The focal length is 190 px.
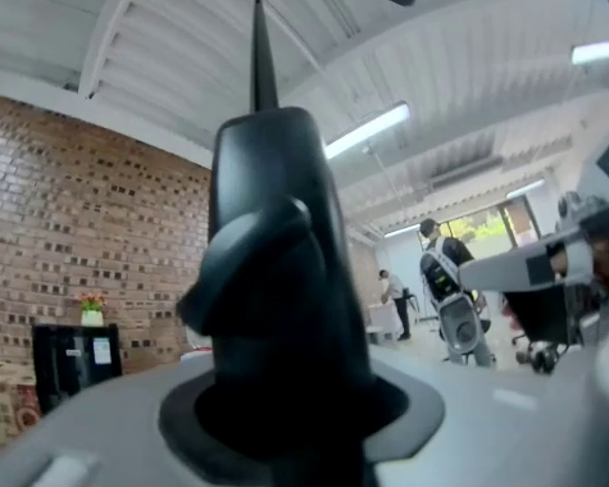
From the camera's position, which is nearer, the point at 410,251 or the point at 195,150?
the point at 195,150

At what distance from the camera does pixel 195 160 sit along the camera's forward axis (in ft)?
4.678

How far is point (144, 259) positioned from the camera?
937 mm

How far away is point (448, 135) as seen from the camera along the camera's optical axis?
5.756ft

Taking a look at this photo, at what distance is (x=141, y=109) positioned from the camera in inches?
42.80

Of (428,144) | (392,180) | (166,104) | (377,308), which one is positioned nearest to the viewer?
(166,104)

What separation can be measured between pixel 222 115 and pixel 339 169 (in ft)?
4.989

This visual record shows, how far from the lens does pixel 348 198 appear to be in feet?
9.966

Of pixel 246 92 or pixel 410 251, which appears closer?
pixel 246 92

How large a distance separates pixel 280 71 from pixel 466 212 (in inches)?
167.01

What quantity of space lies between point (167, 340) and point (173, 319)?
0.131m

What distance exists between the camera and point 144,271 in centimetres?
92.1

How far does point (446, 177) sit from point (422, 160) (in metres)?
0.475

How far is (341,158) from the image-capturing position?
2.212 meters

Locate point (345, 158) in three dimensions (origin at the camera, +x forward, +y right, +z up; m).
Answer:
(2.211, 0.500, 1.022)

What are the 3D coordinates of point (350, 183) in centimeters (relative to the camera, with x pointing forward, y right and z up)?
(245.6, 60.7, 77.7)

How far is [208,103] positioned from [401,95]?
5.514 feet

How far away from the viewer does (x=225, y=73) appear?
1077mm

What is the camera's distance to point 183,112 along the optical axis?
49.88 inches

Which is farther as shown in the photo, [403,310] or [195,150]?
[403,310]

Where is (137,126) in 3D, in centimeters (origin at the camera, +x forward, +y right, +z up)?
(103.4, -124.2, 91.4)

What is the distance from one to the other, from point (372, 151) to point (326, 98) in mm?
653

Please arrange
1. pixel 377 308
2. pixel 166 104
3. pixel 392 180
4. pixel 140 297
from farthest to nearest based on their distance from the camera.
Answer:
pixel 377 308 → pixel 392 180 → pixel 166 104 → pixel 140 297
